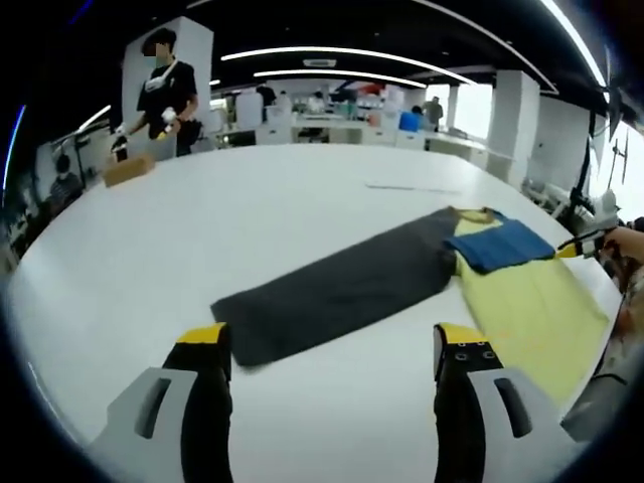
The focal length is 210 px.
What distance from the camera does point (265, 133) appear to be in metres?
2.014

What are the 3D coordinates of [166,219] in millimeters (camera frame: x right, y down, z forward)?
(-340, -36, 346)

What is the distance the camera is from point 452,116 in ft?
15.222

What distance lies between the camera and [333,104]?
17.491 ft

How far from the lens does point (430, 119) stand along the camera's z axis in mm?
3489

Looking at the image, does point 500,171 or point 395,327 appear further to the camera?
point 500,171

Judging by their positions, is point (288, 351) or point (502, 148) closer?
point (288, 351)

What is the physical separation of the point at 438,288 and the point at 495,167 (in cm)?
427.0

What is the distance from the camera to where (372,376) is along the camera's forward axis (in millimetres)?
146

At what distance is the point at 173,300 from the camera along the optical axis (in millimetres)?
192

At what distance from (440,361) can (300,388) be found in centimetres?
11.3

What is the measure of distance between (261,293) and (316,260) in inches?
3.26

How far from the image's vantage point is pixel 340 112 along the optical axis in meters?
5.201

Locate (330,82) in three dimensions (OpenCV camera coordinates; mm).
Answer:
(-11, -4811, 5375)

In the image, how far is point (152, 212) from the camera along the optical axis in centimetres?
37.3

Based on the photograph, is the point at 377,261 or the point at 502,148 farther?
the point at 502,148

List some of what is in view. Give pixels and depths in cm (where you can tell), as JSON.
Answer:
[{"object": "dark grey template", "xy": [342, 292], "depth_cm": 22.5}, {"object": "yellow-and-blue T-shirt", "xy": [523, 292]}, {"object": "white table", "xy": [201, 221], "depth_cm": 34.1}]

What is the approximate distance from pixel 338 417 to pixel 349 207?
0.338 m
